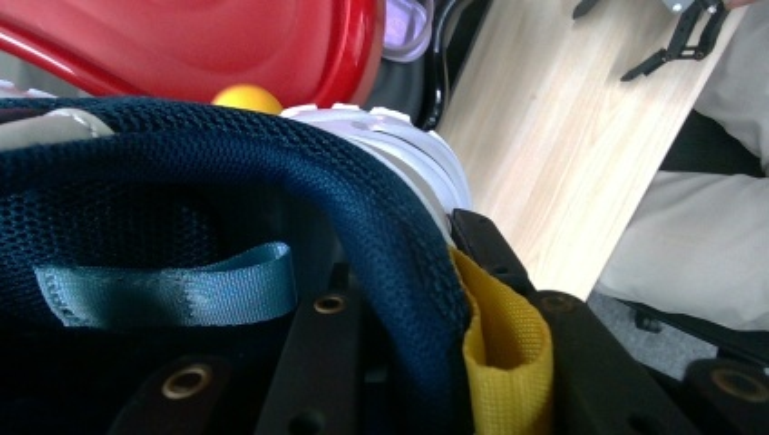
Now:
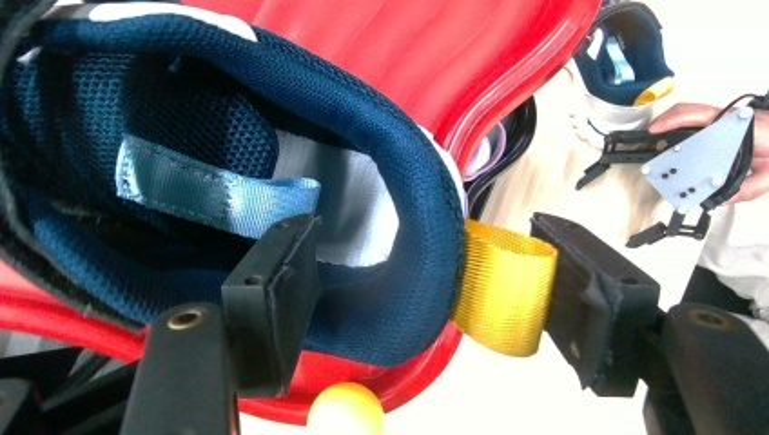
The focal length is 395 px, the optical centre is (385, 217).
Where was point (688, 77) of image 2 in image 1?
out of view
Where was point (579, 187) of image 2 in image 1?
[579, 14]
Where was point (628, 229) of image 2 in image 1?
[627, 63]
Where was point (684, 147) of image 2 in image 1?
out of view
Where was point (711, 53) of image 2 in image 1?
out of view
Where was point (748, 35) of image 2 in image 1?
out of view
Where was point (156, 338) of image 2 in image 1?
on the gripper
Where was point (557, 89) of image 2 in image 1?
out of view
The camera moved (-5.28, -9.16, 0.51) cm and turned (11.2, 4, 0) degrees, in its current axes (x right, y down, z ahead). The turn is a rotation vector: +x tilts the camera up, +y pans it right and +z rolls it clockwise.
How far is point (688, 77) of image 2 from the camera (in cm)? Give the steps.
Same point in image 1: out of view, so can't triangulate
Estimated depth ≈ 44.3 cm
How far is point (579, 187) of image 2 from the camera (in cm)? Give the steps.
Same point in image 1: (579, 14)
Lens distortion: small
Corrected for the turn = (579, 14) rotated by (-11.2, -4, 0) degrees = (533, 108)
Parallax in y = 108 - 187 = -79 px
Pixels from centre = 108 - 217 = -109 px
Depth = (focal length · move down - pixels from centre · move ahead) / parallax = (395 · (-9.16) - (-109) · 0.51) / (-79) = (-3618.2 - (-55.59)) / (-79) = -3562.61 / (-79) = 45.1 cm
